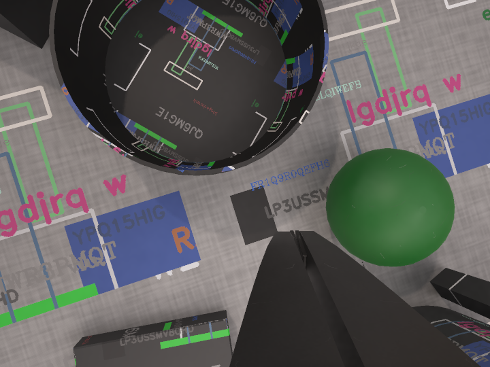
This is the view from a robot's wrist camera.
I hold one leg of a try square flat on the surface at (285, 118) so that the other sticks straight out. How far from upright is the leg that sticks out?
75 deg.

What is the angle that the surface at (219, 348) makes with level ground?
0 deg.

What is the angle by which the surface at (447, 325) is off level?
87 deg.

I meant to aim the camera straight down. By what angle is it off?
6 deg.

